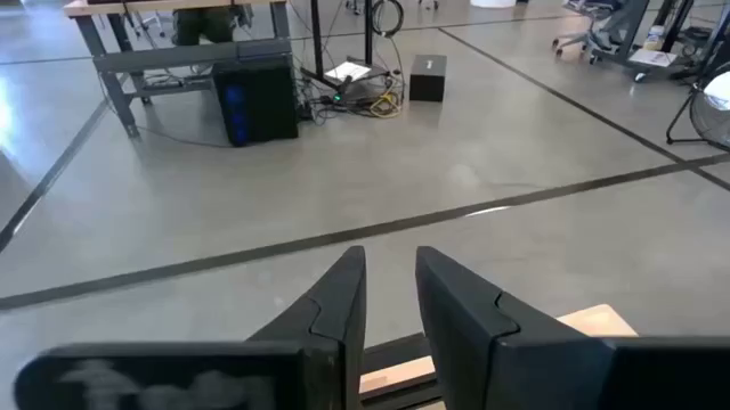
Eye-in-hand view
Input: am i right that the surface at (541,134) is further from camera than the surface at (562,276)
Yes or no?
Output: yes
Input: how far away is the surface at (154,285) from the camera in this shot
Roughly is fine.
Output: roughly 1.5 m
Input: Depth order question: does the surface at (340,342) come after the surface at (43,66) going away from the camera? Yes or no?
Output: no
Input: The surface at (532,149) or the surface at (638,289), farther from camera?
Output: the surface at (532,149)
